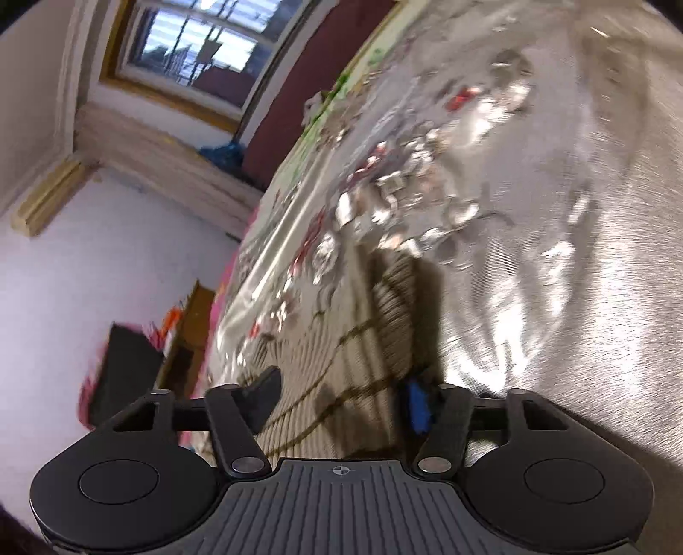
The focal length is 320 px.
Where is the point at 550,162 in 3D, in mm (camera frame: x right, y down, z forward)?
(91, -58, 109)

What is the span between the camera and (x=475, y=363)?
0.398 ft

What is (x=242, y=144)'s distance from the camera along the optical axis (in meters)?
2.15

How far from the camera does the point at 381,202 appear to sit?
0.25 m

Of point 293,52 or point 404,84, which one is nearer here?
point 404,84

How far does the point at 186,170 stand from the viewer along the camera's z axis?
6.803 ft

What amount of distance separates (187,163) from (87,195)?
0.94 meters

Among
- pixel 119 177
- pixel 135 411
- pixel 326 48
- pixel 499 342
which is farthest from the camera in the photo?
pixel 119 177

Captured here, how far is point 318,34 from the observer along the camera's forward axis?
1.40m

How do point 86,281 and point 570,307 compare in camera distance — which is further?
point 86,281

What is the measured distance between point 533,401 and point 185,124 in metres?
2.66

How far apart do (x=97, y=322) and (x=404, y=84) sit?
206.2cm

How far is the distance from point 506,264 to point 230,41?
2560mm

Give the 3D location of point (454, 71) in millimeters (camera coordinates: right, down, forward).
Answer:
(102, -206, 228)

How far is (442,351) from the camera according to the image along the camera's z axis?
0.14 meters

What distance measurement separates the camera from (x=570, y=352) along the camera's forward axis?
0.277ft

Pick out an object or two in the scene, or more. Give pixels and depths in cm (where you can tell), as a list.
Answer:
- bedspread (555, 299): 9.6 cm
- sweater (363, 341)

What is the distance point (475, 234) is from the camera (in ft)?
0.48
